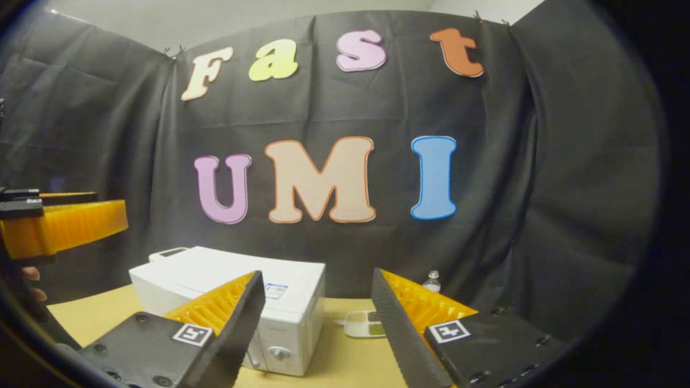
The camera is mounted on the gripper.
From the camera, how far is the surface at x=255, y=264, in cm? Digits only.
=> 52.6
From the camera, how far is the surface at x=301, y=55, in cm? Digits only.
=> 71.6
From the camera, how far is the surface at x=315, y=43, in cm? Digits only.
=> 70.8
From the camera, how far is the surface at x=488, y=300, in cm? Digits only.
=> 70.7
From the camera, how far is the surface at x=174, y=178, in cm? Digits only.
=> 81.8
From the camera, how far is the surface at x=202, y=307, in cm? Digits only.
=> 8.9
